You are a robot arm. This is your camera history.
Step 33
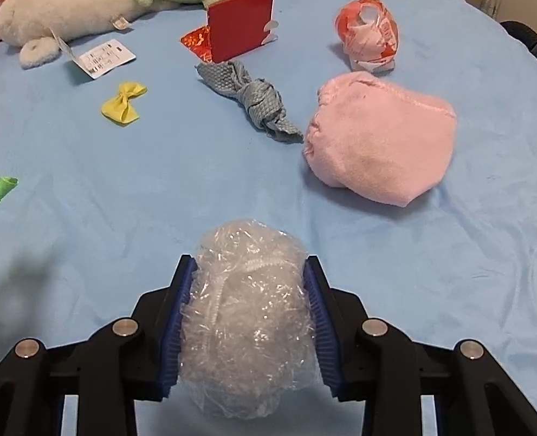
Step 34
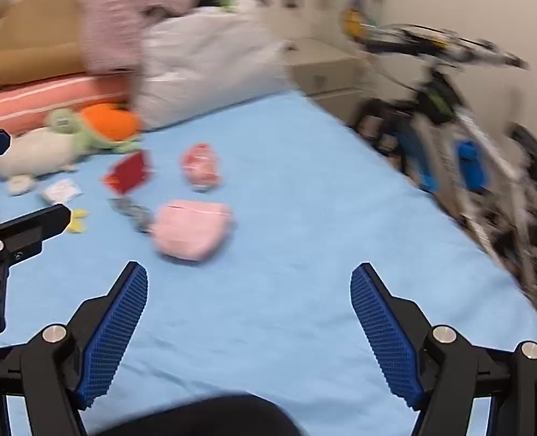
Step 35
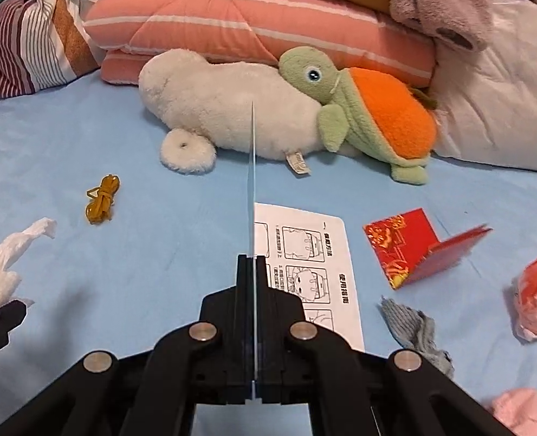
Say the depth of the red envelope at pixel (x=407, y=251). 35.3 cm
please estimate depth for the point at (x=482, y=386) 25.0 cm
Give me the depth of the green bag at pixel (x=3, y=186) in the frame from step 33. 14.3 cm
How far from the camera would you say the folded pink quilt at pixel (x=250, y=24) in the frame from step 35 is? 43.7 cm
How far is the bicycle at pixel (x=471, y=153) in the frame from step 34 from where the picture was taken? 80.8 cm
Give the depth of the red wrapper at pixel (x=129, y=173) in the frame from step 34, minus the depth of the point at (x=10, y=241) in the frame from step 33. 42.2 cm
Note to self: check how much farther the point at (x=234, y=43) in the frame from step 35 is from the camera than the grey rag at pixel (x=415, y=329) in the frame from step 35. 17.2 cm
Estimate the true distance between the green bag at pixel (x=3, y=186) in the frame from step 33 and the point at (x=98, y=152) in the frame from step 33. 14.6 cm
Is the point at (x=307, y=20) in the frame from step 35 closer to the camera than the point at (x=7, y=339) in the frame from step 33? nope
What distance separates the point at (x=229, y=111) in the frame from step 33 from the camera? 31.3 cm
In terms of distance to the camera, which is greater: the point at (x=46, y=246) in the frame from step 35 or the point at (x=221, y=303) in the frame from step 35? the point at (x=46, y=246) in the frame from step 35
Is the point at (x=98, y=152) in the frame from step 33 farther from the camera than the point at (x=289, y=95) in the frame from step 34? nope
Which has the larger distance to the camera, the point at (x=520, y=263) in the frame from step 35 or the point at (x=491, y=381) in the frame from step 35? the point at (x=520, y=263) in the frame from step 35
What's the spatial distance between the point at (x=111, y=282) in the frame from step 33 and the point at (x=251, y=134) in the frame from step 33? 17.5 cm
